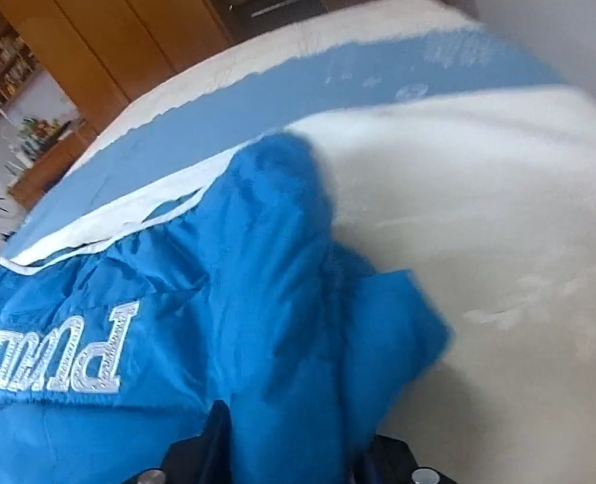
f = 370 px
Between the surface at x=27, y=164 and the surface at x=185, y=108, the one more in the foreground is the surface at x=185, y=108.
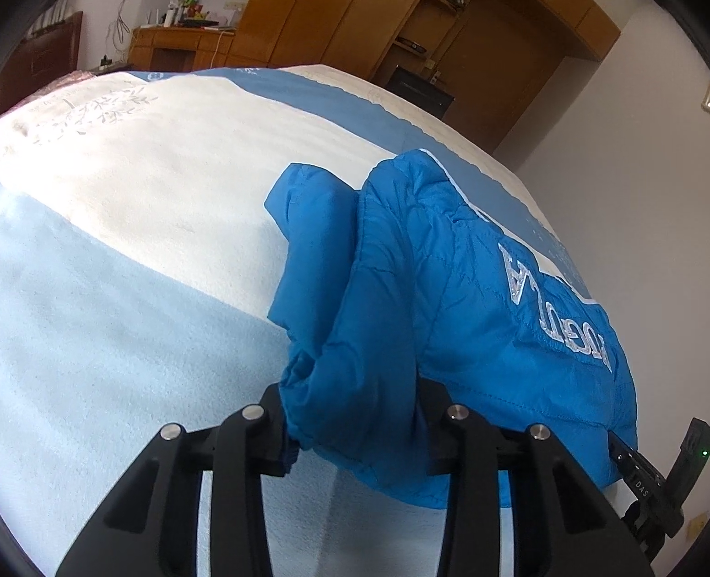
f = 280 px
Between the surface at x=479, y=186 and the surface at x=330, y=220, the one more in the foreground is the surface at x=330, y=220.
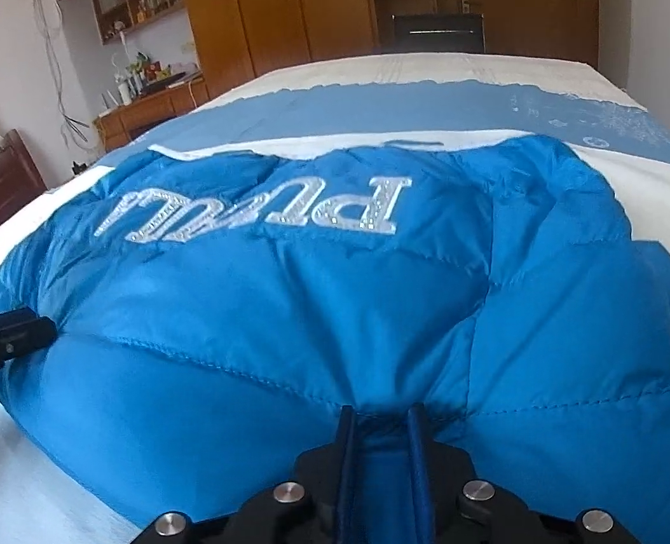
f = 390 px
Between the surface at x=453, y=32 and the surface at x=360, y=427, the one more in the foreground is the surface at x=360, y=427.
